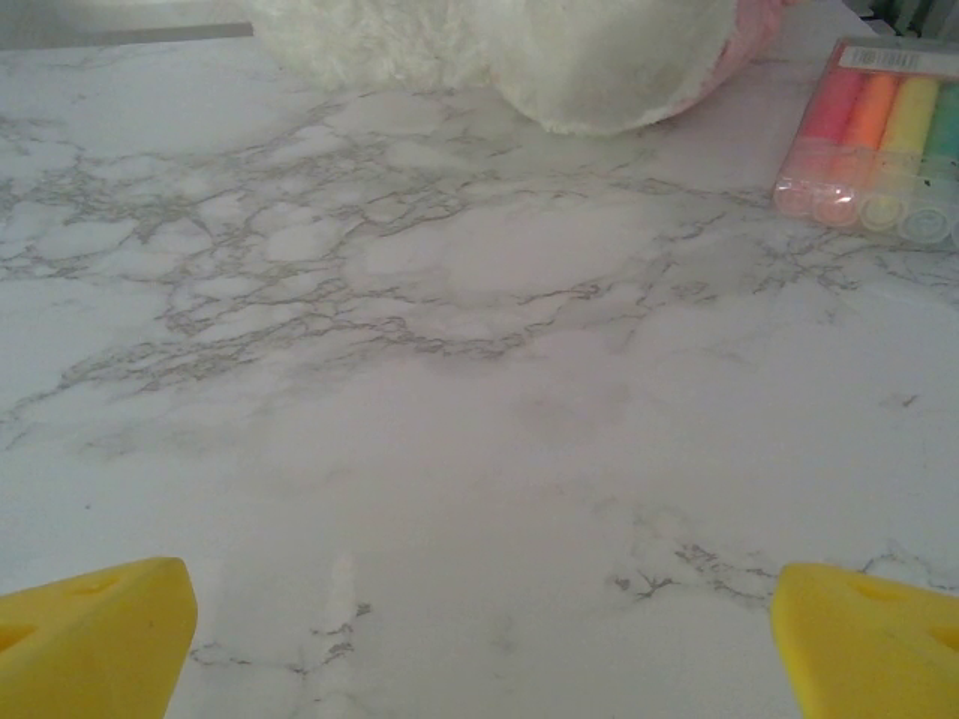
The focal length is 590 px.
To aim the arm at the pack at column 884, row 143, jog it 160 mm to the right and 55 mm up.
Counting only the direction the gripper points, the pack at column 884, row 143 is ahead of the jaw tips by 182 mm.
